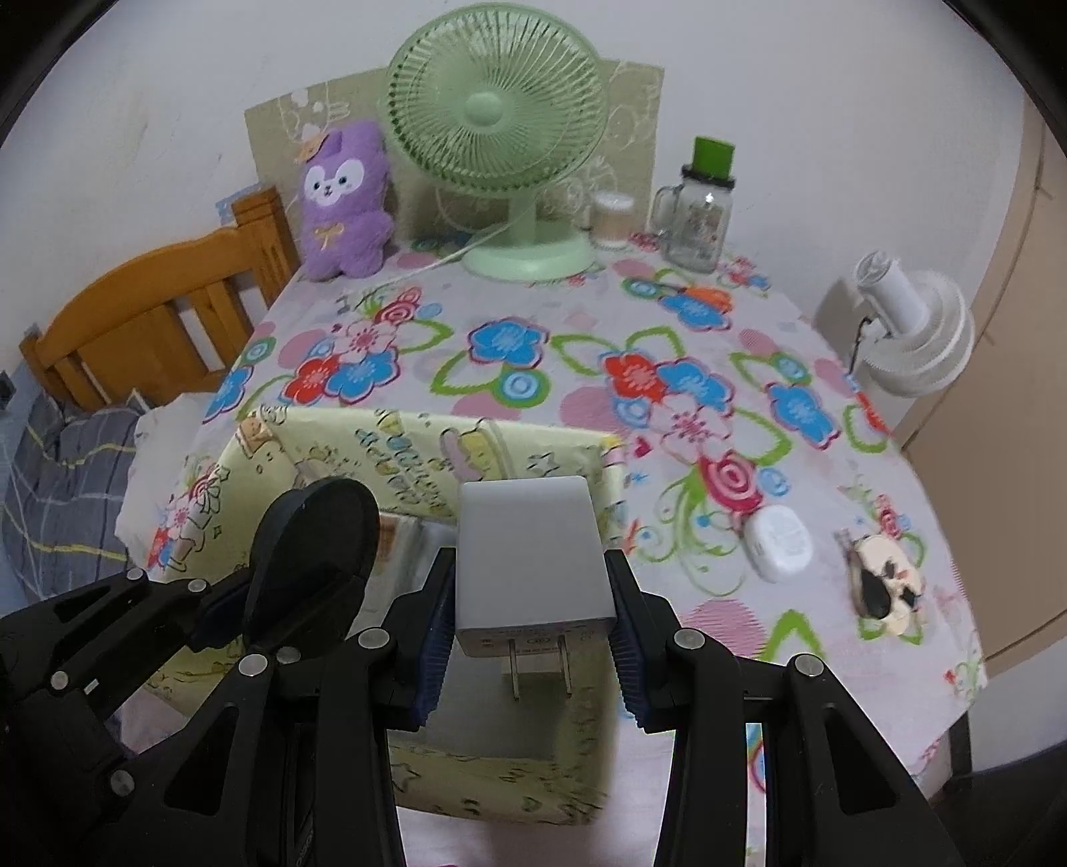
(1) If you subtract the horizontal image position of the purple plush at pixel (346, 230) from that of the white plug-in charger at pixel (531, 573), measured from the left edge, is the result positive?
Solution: yes
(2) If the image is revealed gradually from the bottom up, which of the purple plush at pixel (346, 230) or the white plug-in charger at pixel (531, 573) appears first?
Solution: the white plug-in charger
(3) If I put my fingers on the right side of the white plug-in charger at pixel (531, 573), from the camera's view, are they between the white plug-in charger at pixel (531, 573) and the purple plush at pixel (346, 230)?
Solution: no
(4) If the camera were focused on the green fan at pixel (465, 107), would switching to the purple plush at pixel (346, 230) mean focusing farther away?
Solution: yes
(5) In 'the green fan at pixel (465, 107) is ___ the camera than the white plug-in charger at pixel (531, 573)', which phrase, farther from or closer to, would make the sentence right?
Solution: farther from
